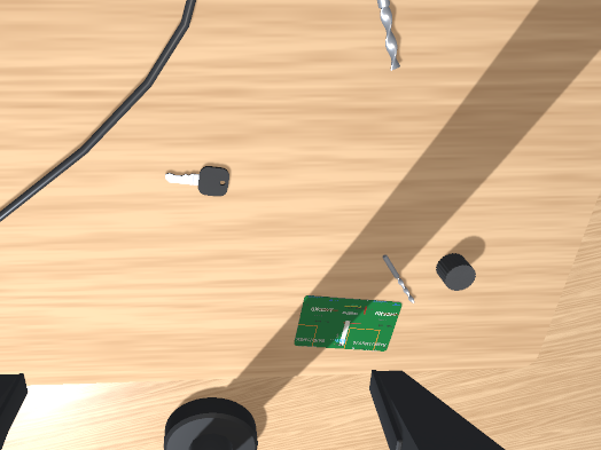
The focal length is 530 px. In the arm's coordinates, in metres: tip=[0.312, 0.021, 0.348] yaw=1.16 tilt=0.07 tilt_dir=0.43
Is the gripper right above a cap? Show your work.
Cap: at (455, 271)
Where the gripper would land: (199, 116)
Offset right in the picture ≈ 0.197 m
Offset up in the picture ≈ -0.121 m
Picture right, in the arm's axes = (cos(yaw), sin(yaw)) = (cos(1.16), sin(1.16)) = (0.399, 0.917)
Picture up, in the arm's axes = (-sin(yaw), cos(yaw)) = (-0.917, 0.399)
Move = offset right × picture right + offset up × picture up = 0.197 × (0.399, 0.917) + (-0.121) × (-0.917, 0.399) = (0.190, 0.132) m
Target = tip + move = (0.312, 0.021) + (0.190, 0.132) = (0.502, 0.153) m
Distance to move = √(0.190² + 0.132²) = 0.231 m
Lined up (within 0.02 m)? 0.231 ≥ 0.02, so no
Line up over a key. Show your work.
Key: at (204, 180)
Where the gripper would land: (199, 116)
Offset right in the picture ≈ 0.001 m
Offset up in the picture ≈ -0.045 m
Picture right, in the arm's axes = (cos(yaw), sin(yaw)) = (cos(1.16), sin(1.16)) = (0.399, 0.917)
Picture up, in the arm's axes = (-sin(yaw), cos(yaw)) = (-0.917, 0.399)
Move = offset right × picture right + offset up × picture up = 0.001 × (0.399, 0.917) + (-0.045) × (-0.917, 0.399) = (0.042, -0.017) m
Target = tip + move = (0.312, 0.021) + (0.042, -0.017) = (0.354, 0.004) m
Distance to move = √(0.042² + (-0.017)²) = 0.045 m
Lined up to begin with (within 0.02 m)? 0.045 ≥ 0.02, so no
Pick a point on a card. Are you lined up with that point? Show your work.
Card: at (346, 323)
Where the gripper would land: (199, 116)
Offset right in the picture ≈ 0.120 m
Offset up in the picture ≈ -0.182 m
Picture right, in the arm's axes = (cos(yaw), sin(yaw)) = (cos(1.16), sin(1.16)) = (0.399, 0.917)
Picture up, in the arm's axes = (-sin(yaw), cos(yaw)) = (-0.917, 0.399)
Move = offset right × picture right + offset up × picture up = 0.120 × (0.399, 0.917) + (-0.182) × (-0.917, 0.399) = (0.215, 0.037) m
Target = tip + move = (0.312, 0.021) + (0.215, 0.037) = (0.527, 0.058) m
Distance to move = √(0.215² + 0.037²) = 0.218 m
Lined up (within 0.02 m)? 0.218 ≥ 0.02, so no
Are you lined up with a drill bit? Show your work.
Drill bit: at (387, 20)
Where the gripper would land: (199, 116)
Offset right in the picture ≈ 0.121 m
Offset up in the picture ≈ 0.060 m
Picture right, in the arm's axes = (cos(yaw), sin(yaw)) = (cos(1.16), sin(1.16)) = (0.399, 0.917)
Picture up, in the arm's axes = (-sin(yaw), cos(yaw)) = (-0.917, 0.399)
Move = offset right × picture right + offset up × picture up = 0.121 × (0.399, 0.917) + 0.060 × (-0.917, 0.399) = (-0.007, 0.135) m
Target = tip + move = (0.312, 0.021) + (-0.007, 0.135) = (0.305, 0.156) m
Distance to move = √((-0.007)² + 0.135²) = 0.135 m
Lined up (within 0.02 m)? 0.135 ≥ 0.02, so no
